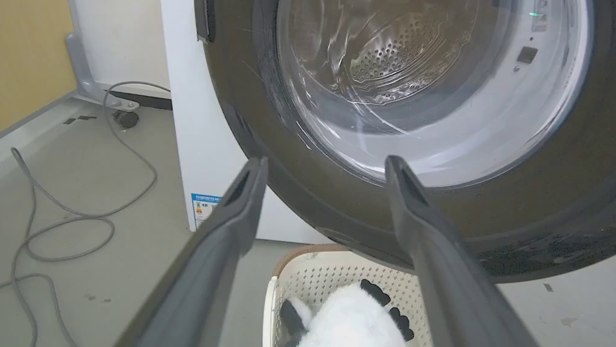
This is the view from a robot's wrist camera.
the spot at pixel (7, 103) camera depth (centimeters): 74.4
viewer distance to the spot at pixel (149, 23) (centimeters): 88.9
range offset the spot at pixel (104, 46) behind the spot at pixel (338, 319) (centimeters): 49.3
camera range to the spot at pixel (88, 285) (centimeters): 57.1
